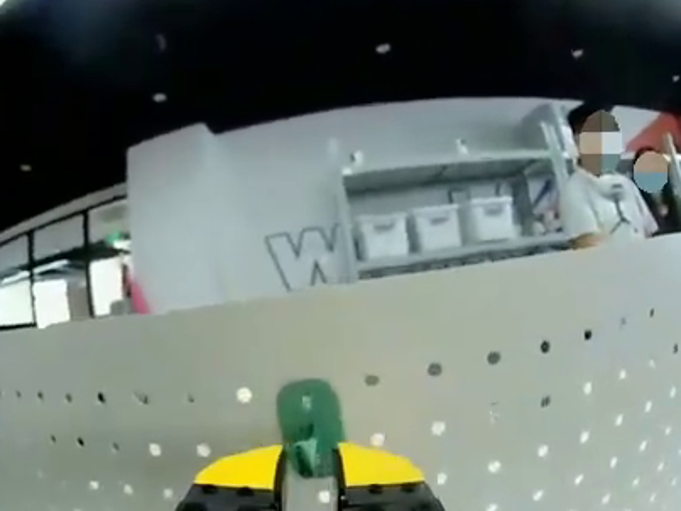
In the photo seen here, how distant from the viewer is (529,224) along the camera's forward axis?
258.3 centimetres

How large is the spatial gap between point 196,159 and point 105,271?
1754mm

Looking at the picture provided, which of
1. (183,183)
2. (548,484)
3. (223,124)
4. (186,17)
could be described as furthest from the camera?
(223,124)

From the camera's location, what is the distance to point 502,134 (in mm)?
2702

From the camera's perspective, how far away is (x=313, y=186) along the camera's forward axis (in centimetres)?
274.3

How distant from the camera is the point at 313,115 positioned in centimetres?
280.1

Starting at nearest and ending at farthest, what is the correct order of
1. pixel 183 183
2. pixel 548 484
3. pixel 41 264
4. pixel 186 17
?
pixel 548 484
pixel 186 17
pixel 183 183
pixel 41 264

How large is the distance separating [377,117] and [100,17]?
2.17 meters

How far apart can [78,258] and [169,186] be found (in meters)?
1.80

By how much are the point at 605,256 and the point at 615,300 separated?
22mm

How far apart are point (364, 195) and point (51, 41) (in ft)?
7.96

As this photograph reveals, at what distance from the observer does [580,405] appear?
0.431 ft

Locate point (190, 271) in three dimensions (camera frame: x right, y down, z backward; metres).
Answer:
(-1.129, 0.112, -2.532)

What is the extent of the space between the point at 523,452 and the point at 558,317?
6.3cm

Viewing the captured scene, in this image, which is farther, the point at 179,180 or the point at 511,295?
the point at 179,180

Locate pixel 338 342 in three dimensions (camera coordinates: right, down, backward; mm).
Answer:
(0, 34, -136)

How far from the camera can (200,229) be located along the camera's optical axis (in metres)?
2.57

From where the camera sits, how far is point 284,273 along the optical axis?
2.69 metres

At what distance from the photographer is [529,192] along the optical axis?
2638 millimetres

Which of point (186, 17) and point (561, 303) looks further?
point (186, 17)

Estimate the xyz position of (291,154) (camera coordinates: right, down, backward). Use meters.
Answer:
(-0.381, -0.809, -2.777)

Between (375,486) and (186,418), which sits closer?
(375,486)

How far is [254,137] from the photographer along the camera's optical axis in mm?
2811
